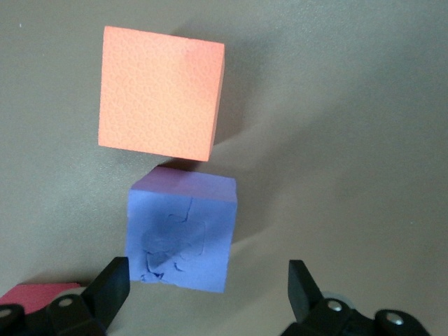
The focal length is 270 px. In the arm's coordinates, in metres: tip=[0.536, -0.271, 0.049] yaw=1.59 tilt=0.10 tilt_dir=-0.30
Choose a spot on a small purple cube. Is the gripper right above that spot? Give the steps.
Small purple cube: pixel (180, 238)
Spot straight below the gripper: (209, 273)
Offset right in the picture ~ -0.016 m
Offset up in the picture ~ 0.024 m
Picture right, in the arm's axes = (cos(yaw), sin(yaw)) = (cos(1.59), sin(1.59)) = (-0.019, 1.000)
Picture up, in the arm's axes = (-sin(yaw), cos(yaw)) = (-1.000, -0.019)
Move = offset right * picture right + offset up * picture up = -0.016 * (-0.019, 1.000) + 0.024 * (-1.000, -0.019) = (-0.024, -0.016) m
New position = tip + move = (0.536, -0.271) + (-0.024, -0.016) = (0.512, -0.287) m
Length of the move = sqrt((-0.024)**2 + (-0.016)**2) = 0.029 m
Lined up (within 0.02 m)? 0.029 >= 0.02, so no
